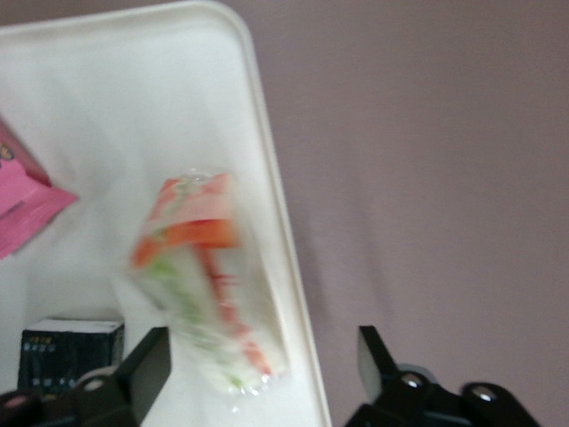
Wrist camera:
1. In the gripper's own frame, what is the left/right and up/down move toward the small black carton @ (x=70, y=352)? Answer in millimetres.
Left by 123 mm, down by 37 mm
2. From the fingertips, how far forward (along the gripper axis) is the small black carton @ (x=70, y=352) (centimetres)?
4.6 cm
